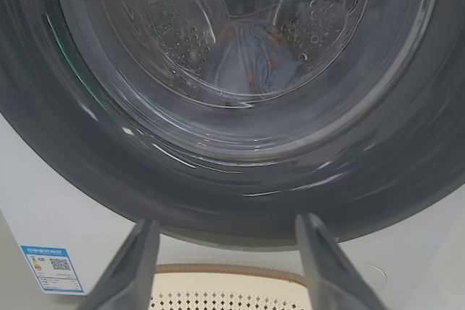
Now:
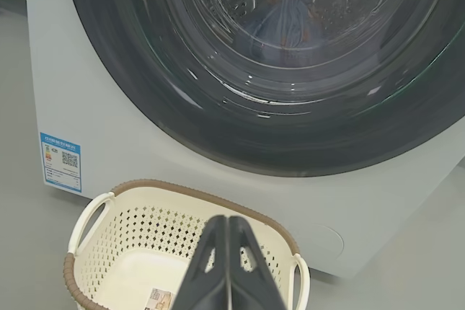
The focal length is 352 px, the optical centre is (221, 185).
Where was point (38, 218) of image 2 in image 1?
out of view
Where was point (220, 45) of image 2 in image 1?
[180, 104]
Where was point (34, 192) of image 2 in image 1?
[37, 303]
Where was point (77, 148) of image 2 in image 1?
[63, 251]
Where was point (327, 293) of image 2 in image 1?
out of view
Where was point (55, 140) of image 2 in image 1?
[38, 249]
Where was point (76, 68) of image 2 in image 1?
[35, 173]
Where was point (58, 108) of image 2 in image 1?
[30, 217]
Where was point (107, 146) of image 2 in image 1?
[94, 241]
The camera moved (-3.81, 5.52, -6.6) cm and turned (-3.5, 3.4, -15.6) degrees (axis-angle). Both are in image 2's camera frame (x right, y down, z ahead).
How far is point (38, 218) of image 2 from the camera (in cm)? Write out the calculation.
In image 1: out of view, so can't triangulate
Depth by eye ≈ 59.5 cm
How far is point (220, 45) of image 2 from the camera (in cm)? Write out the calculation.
In image 1: (180, 104)
Lens distortion: small
With the camera's turn undone = (180, 104) rotated by (3.5, -3.4, 15.6) degrees = (185, 69)
Parallax in x = 185 - 220 = -35 px
Pixels from centre = 185 - 221 = -36 px
Depth = (focal length × move right - pixels from centre × move ahead) / parallax = (352 × (-3.81) - (-36) × (-6.6)) / (-35) = (-1341.12 - 237.6) / (-35) = -1578.72 / (-35) = 45.1 cm
